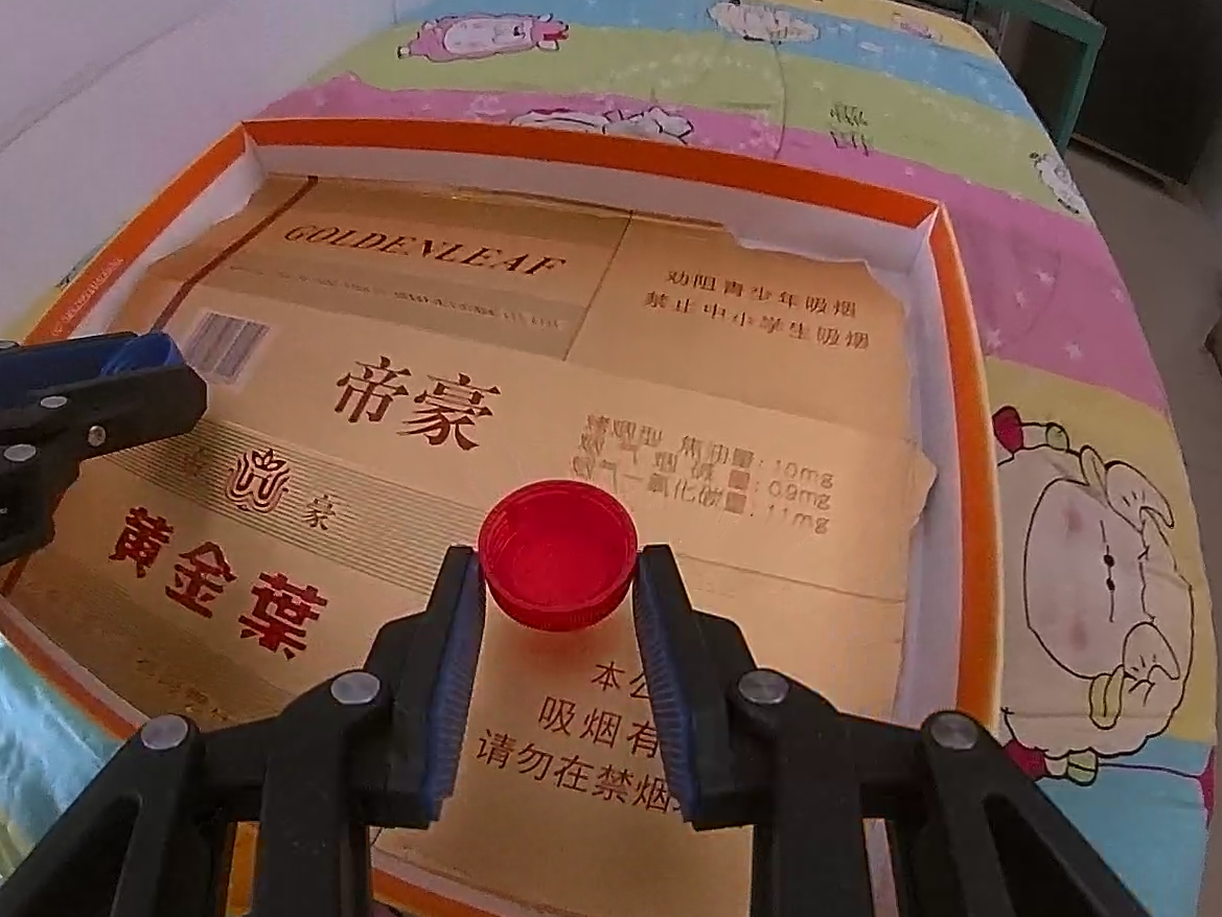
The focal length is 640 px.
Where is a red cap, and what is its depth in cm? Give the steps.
Pixel: (559, 544)
Edge pixels: (557, 480), (557, 631)
Size in pixels = 631 - 480 = 151 px
Actual size ~ 3.0 cm
Depth = focal length * actual size / size in pixels = 640 * 3.0 / 151 = 12.7 cm
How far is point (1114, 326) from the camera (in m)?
0.198
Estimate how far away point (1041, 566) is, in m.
0.140
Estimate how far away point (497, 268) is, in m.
0.218
